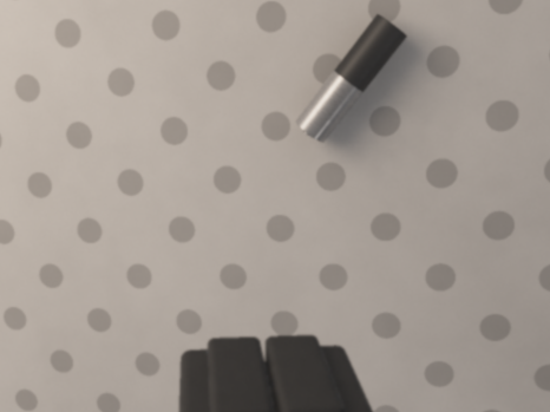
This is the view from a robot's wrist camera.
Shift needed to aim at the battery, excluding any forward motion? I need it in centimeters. Right 6.5 centimetres; up 2.9 centimetres
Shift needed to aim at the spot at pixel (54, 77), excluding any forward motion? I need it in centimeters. Left 8.9 centimetres; up 2.4 centimetres
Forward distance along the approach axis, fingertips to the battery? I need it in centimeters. 23.7 centimetres
